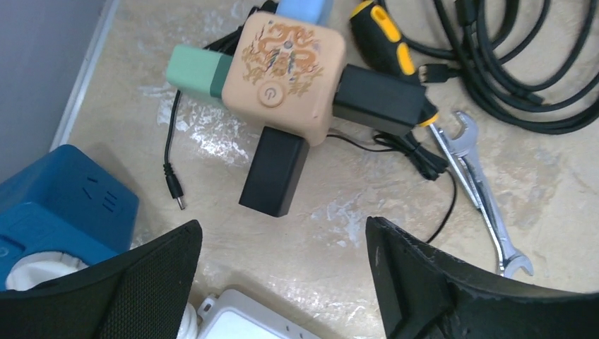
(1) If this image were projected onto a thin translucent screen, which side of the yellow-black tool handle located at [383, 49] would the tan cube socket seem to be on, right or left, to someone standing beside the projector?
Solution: left
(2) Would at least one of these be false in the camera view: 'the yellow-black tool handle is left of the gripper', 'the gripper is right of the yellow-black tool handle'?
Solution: yes
